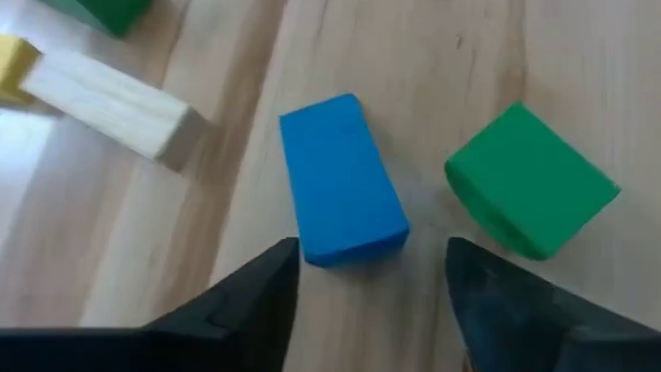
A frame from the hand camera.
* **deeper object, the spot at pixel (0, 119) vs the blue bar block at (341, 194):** The spot at pixel (0, 119).
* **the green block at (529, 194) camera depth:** 0.103 m.
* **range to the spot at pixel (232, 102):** 0.151 m.
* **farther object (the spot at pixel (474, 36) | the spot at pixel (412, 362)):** The spot at pixel (474, 36).
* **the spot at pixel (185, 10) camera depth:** 0.167 m.
